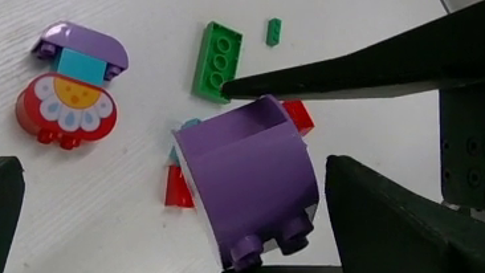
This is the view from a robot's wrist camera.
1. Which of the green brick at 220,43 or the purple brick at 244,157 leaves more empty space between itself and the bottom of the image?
the green brick
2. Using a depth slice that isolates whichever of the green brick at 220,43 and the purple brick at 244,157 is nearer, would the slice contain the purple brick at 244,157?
yes
